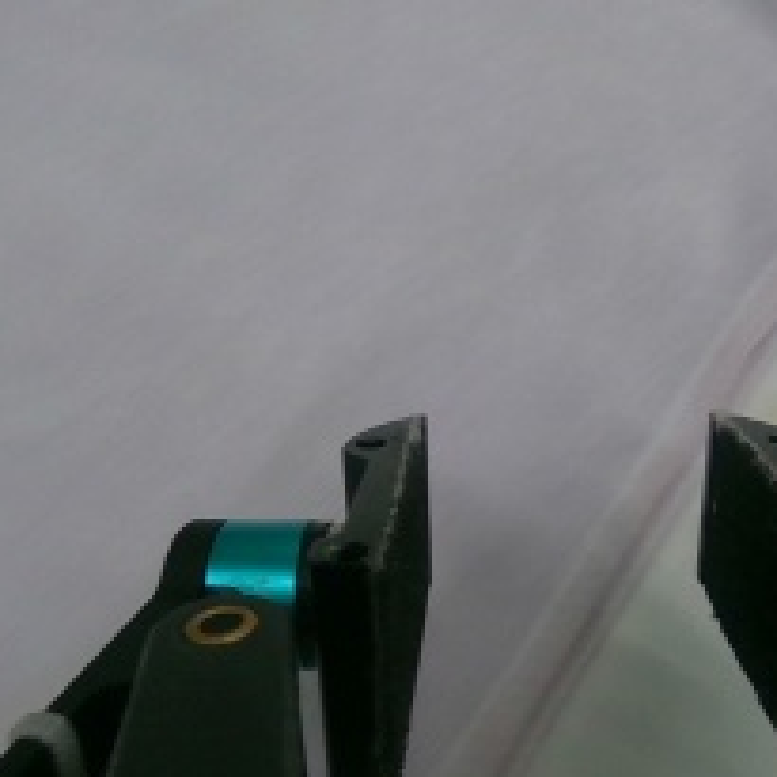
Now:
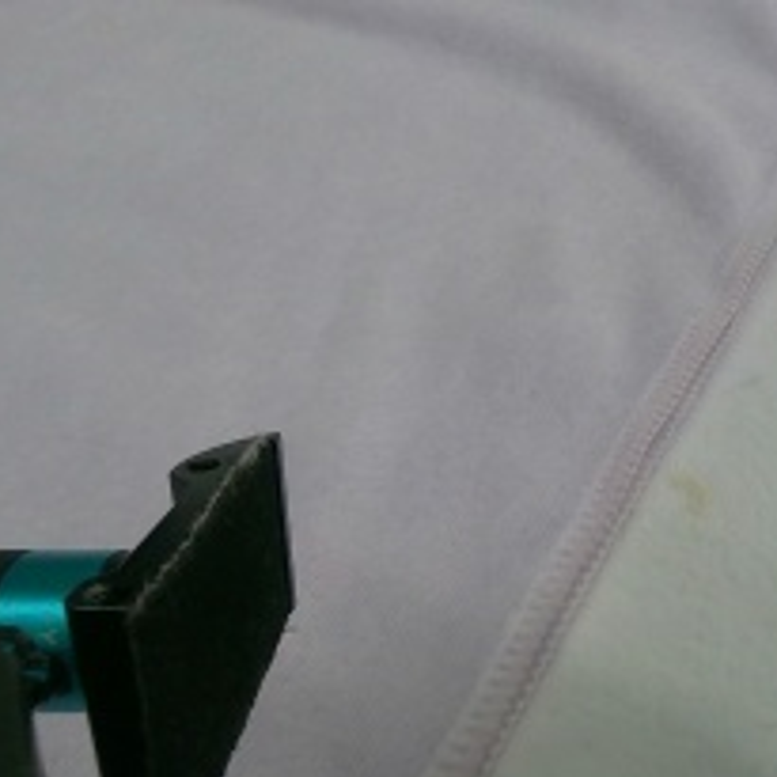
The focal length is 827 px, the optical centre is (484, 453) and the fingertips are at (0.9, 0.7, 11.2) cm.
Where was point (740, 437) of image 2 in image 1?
out of view
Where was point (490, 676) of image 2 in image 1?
[560, 602]
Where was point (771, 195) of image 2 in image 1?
out of view
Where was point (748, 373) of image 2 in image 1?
out of view
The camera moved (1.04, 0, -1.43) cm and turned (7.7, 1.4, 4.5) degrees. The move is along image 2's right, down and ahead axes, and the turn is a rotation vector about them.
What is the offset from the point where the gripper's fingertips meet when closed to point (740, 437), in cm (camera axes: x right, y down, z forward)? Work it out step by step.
In image 1: out of view, so can't triangulate
Depth by eye ≈ 16.4 cm
Right of the camera = (x - centre x) · depth / focal length = (740 - 484) · 16.4 / 827 = 5.1 cm
Down from the camera = (y - centre y) · depth / focal length = (437 - 453) · 16.4 / 827 = -0.3 cm
Offset = (right, down, depth) - fingertips = (5.1, -0.3, 16.4) - (0.9, 0.7, 11.2) = (4.2, -1.0, 5.2) cm
Between the fingers? no
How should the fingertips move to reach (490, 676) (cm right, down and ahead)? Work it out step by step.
In image 1: (560, 602)
Lens distortion: small
With the camera's turn undone = (560, 602) rotated by (-7.7, -1.4, -4.5) degrees = (558, 714)
Parallax in x = 558 - 490 = 68 px
Pixels from centre = 558 - 484 = 74 px
Depth = (focal length · move right - pixels from centre · move ahead) / parallax = (827 · 1.04 - 74 · (-1.43)) / 68 = (860.08 - (-105.82)) / 68 = 965.9 / 68 = 14.2 cm
Right of the camera = (x - centre x) · depth / focal length = (490 - 484) · 14.2 / 827 = 0.1 cm
Down from the camera = (y - centre y) · depth / focal length = (676 - 453) · 14.2 / 827 = 3.8 cm
Offset = (right, down, depth) - fingertips = (0.1, 3.8, 14.2) - (0.9, 0.7, 11.2) = (-0.8, 3.1, 3.0) cm
Between the fingers? no
